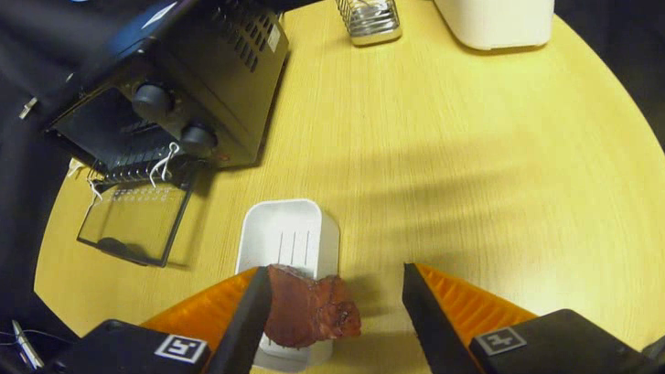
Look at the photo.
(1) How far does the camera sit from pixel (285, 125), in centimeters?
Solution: Along the camera's viewing axis, pixel (285, 125) is 34.3 centimeters out.
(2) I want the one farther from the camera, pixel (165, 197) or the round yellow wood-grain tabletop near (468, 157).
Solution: Between the round yellow wood-grain tabletop near (468, 157) and pixel (165, 197), the one that lies farther from the camera is pixel (165, 197).
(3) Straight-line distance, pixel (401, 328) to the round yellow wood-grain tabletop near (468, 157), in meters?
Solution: The round yellow wood-grain tabletop near (468, 157) lies at a distance from pixel (401, 328) of about 0.169 meters.
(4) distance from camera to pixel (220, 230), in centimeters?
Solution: Measured from the camera, pixel (220, 230) is 30.0 centimeters away.
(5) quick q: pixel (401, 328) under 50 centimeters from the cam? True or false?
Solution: true
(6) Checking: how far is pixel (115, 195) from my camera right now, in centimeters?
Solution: In this image, the depth of pixel (115, 195) is roughly 41.8 centimeters.
